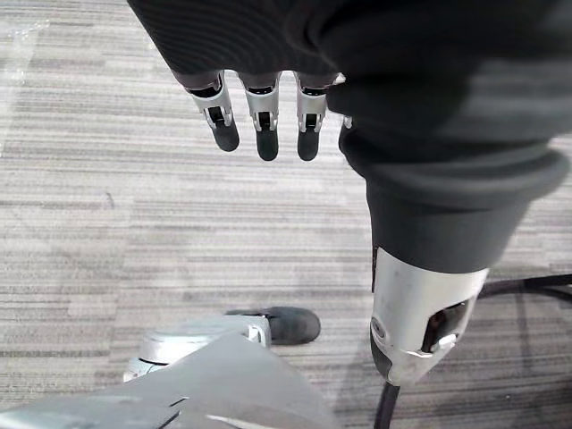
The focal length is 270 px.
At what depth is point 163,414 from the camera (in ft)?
0.416

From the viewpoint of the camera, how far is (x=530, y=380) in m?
0.537

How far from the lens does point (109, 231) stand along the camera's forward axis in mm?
537

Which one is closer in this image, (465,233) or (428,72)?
(428,72)

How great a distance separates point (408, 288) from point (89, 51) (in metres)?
0.885

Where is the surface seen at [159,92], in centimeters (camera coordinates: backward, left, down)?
(-63.8, 31.7, -30.8)

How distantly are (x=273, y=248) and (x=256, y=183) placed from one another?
15.3cm

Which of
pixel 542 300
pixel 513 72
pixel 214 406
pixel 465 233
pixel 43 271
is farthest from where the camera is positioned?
pixel 542 300

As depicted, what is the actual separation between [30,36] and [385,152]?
981mm

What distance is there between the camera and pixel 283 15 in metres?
0.063

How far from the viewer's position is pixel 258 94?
0.149 metres

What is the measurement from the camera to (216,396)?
15.0 cm

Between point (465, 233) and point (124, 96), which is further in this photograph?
point (124, 96)

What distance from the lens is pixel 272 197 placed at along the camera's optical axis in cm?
59.4

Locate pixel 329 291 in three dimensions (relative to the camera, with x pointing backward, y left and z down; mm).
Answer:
(-547, -72, 139)

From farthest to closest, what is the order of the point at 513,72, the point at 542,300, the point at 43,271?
the point at 542,300, the point at 43,271, the point at 513,72

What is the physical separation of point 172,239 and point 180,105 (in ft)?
1.064

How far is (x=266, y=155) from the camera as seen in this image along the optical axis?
8.43 inches

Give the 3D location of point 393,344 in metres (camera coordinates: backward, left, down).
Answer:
(-0.103, -0.038, 0.046)

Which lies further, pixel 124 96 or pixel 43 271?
pixel 124 96

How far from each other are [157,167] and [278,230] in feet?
0.967

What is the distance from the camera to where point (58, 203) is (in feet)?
1.778

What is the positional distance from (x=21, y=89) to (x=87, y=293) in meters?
0.501
